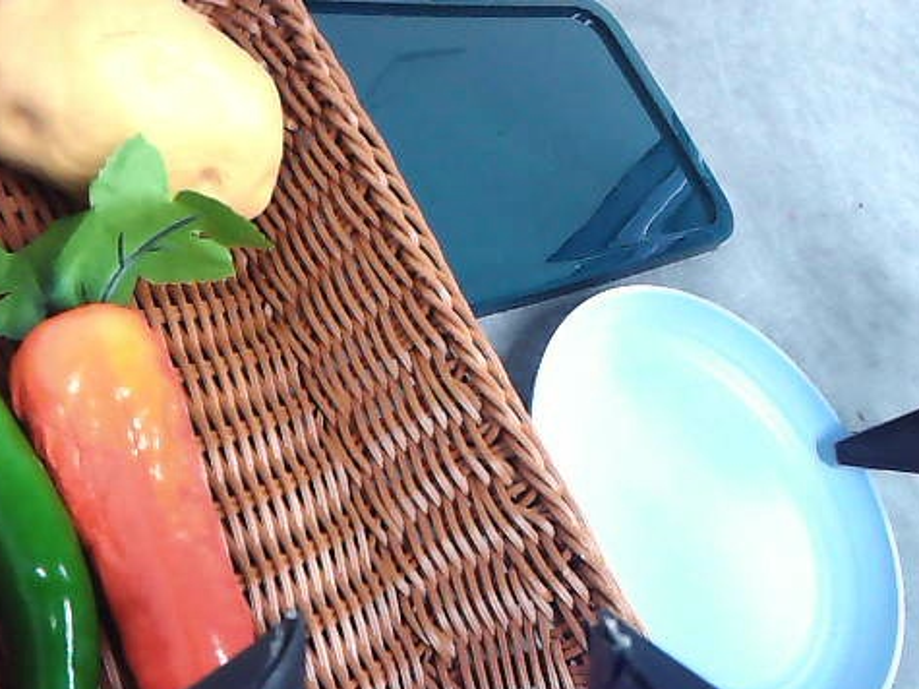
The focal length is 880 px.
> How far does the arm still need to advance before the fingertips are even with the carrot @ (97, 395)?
0.092 m.
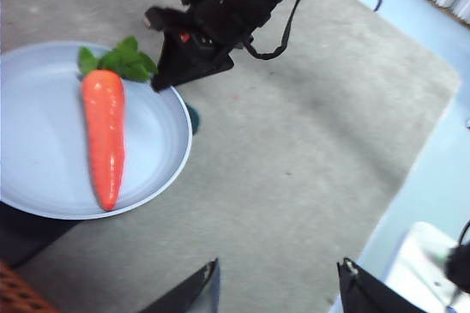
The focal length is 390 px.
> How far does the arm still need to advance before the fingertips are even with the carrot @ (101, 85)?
0.303 m.
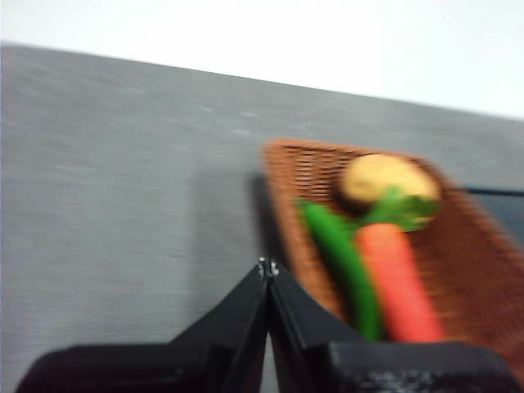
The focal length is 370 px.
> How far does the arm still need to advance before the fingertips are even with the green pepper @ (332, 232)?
0.156 m.
